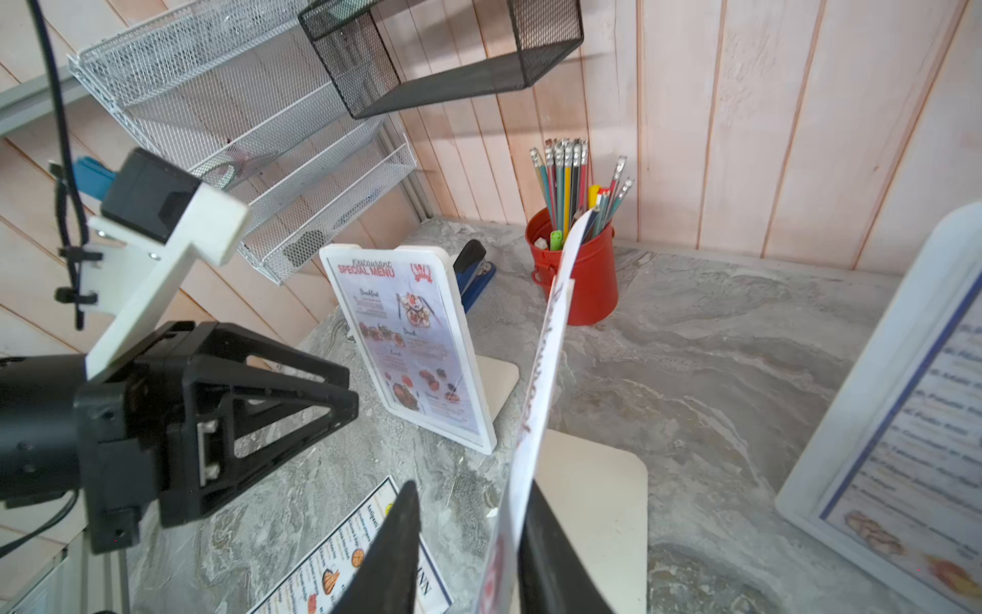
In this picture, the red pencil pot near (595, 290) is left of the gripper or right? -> right
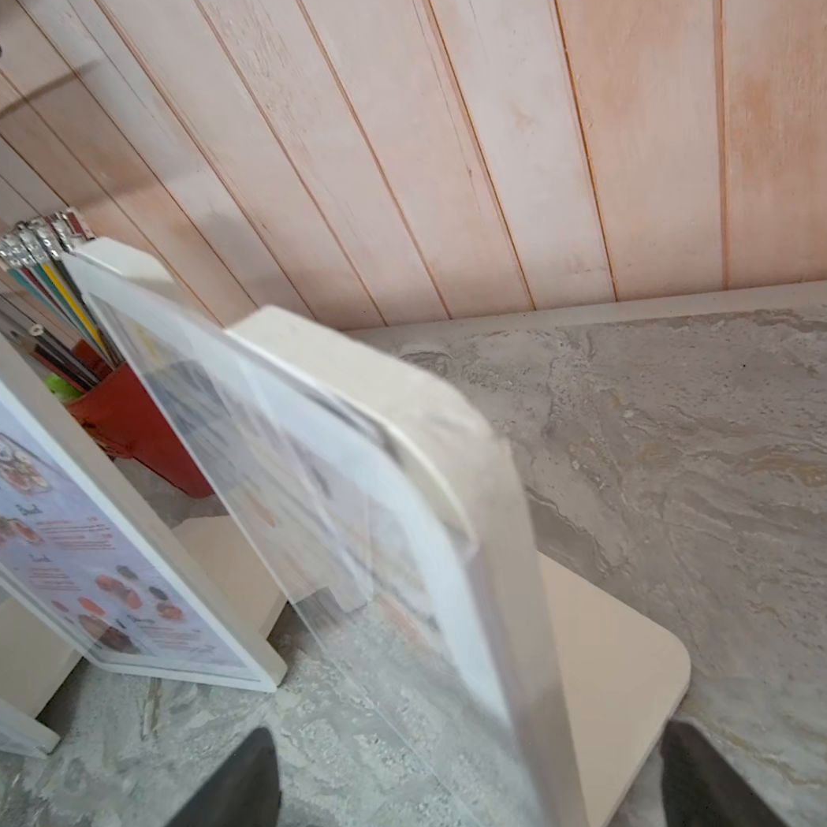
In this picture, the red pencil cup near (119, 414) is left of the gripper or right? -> left
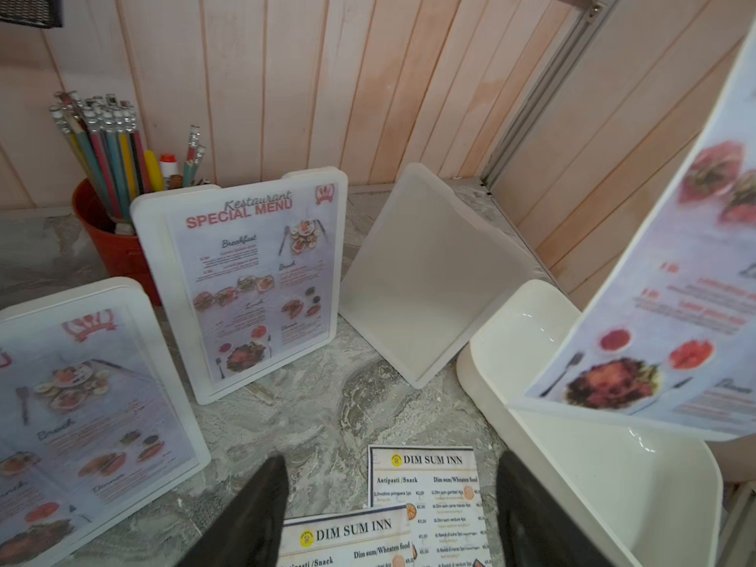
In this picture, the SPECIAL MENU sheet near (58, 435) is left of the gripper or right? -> left
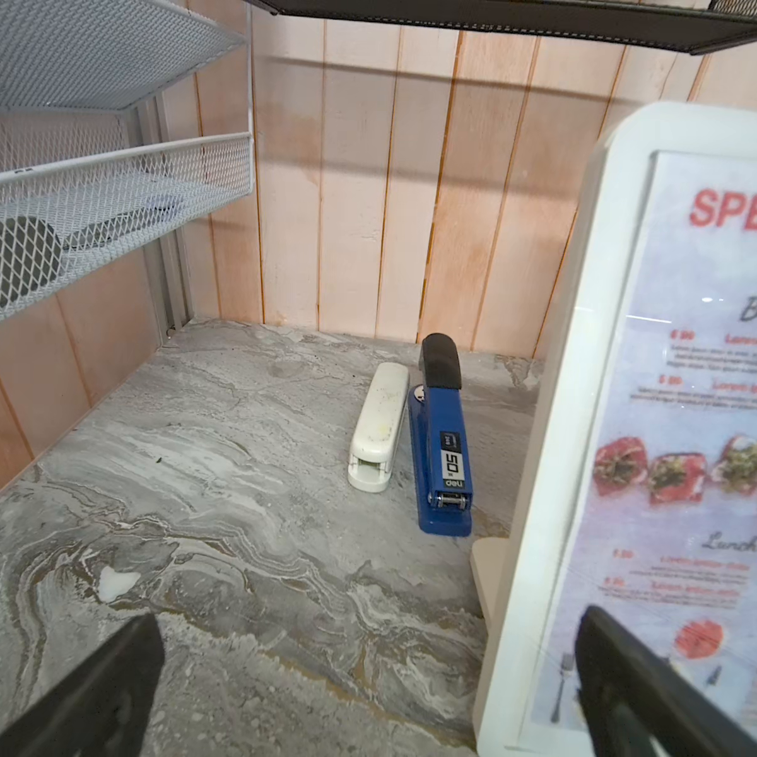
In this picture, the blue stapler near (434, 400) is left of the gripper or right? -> right
